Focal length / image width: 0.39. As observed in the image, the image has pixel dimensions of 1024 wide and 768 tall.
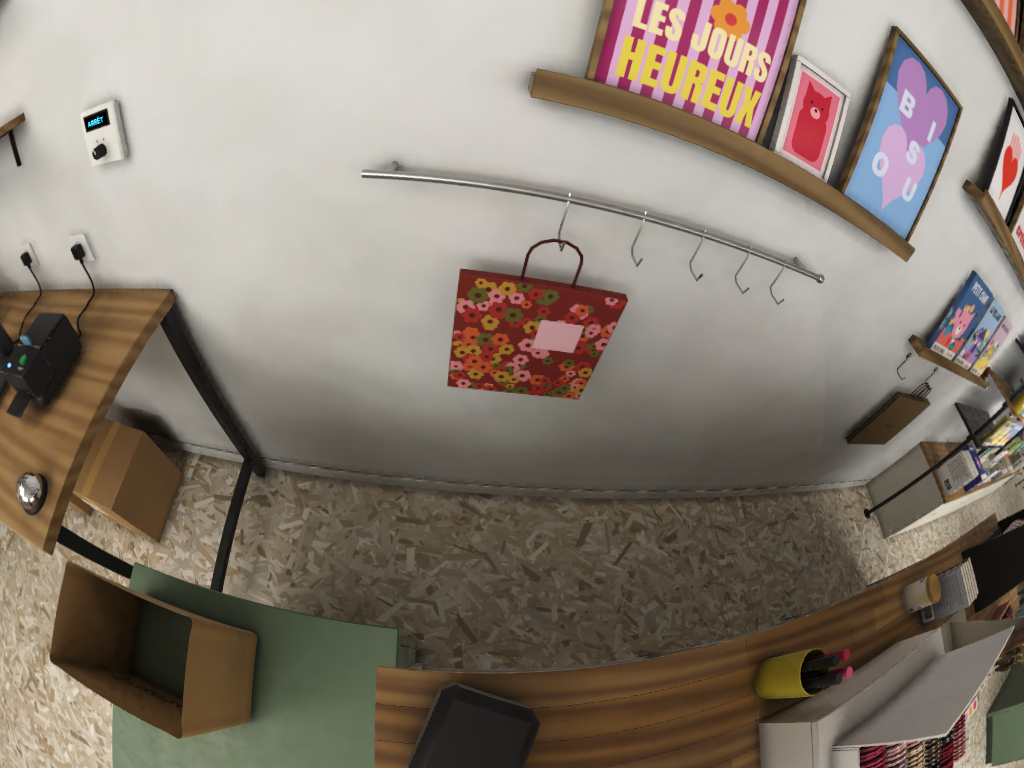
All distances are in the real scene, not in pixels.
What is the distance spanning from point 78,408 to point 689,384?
1466 millimetres

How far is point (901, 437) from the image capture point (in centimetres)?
142.2

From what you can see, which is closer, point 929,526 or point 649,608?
point 649,608

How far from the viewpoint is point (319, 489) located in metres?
1.373

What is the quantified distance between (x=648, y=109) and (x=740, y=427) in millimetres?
1112

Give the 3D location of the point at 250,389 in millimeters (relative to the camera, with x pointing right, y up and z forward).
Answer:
(-771, -16, 999)

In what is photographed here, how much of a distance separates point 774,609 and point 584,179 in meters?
1.892

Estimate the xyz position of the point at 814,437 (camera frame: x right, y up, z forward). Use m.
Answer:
(1.254, -0.222, 1.309)

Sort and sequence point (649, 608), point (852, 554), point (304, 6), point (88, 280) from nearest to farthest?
point (304, 6), point (88, 280), point (649, 608), point (852, 554)

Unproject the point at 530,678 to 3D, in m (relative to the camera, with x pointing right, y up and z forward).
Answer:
(0.023, -0.371, 0.406)

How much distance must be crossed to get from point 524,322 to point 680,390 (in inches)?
22.05

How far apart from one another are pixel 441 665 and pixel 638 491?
101.9 cm

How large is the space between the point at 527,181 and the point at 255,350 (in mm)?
780

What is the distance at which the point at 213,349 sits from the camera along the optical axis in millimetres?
863

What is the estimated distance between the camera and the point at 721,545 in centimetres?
151.8

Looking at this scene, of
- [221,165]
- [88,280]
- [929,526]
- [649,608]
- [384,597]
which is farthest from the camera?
[929,526]

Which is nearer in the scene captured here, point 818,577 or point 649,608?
point 649,608

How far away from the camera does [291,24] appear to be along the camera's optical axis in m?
0.344

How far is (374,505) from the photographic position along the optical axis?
1.386 meters

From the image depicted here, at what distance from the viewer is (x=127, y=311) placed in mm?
621

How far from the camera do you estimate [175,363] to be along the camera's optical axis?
89.6 centimetres

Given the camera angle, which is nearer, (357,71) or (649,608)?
(357,71)

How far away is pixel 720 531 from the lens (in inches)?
61.54
